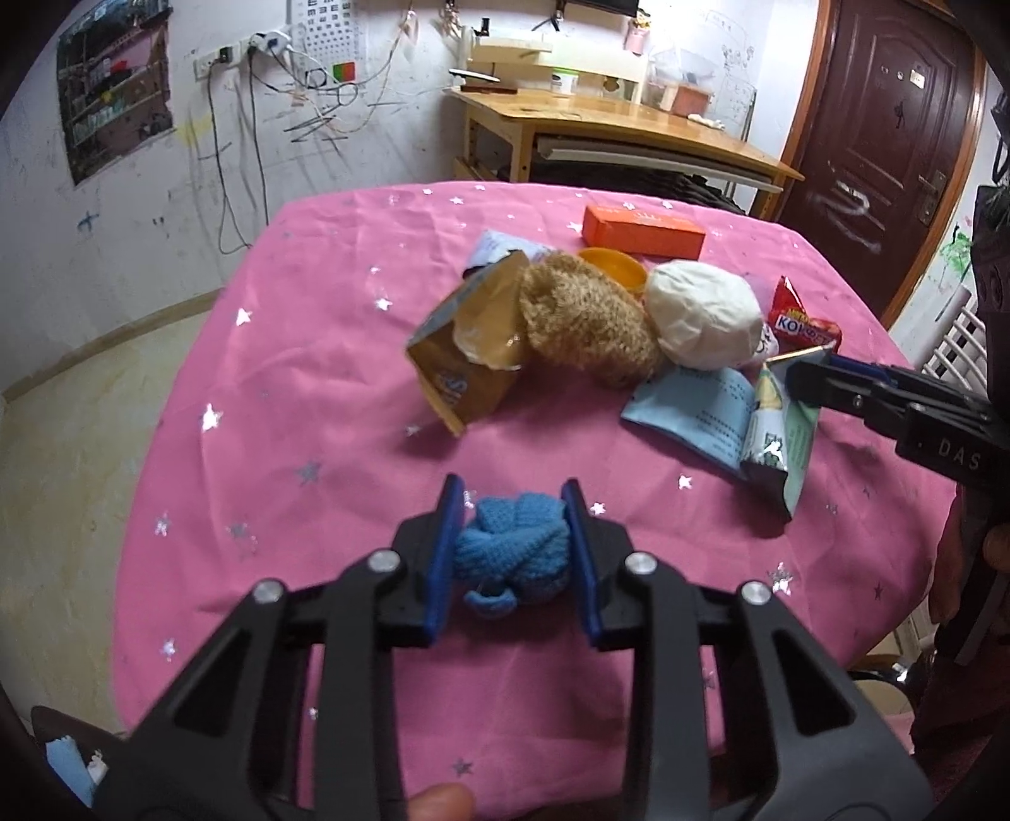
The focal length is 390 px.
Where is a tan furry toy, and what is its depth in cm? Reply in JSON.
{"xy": [584, 320], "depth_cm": 13.6}
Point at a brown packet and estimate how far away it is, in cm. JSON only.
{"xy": [468, 352], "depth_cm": 13.6}
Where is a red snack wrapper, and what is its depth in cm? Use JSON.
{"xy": [794, 329], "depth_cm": 19.0}
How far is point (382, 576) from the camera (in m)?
0.071
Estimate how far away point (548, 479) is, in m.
0.136
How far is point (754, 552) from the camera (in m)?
0.119
